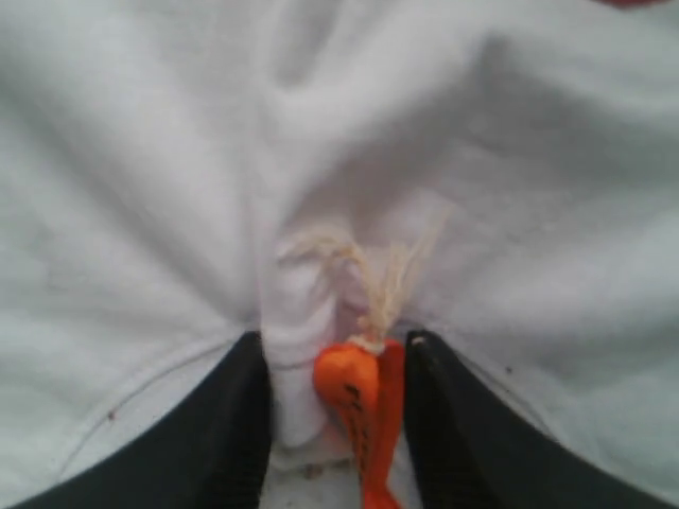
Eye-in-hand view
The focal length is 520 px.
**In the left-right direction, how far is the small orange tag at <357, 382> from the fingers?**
Right by 0.2cm

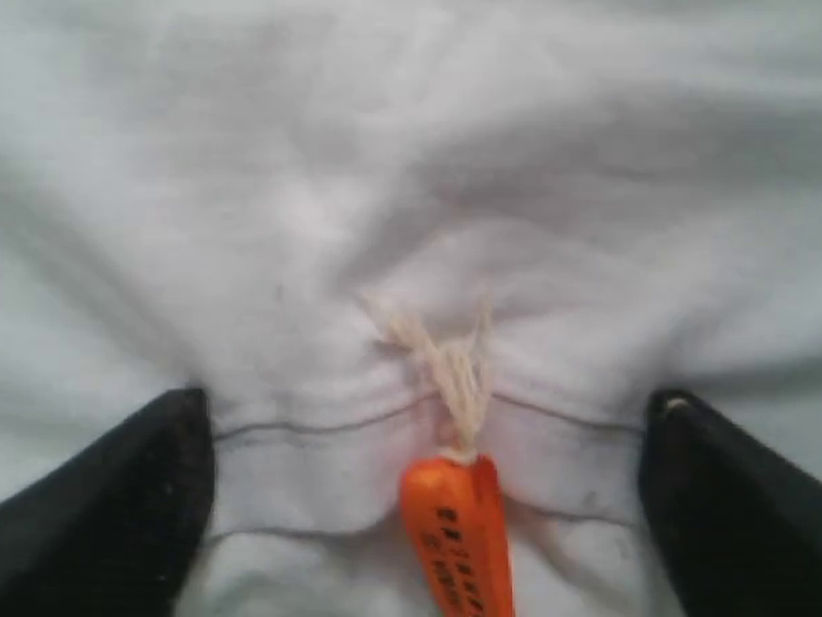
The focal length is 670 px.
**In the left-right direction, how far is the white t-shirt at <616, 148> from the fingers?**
Right by 2.9cm

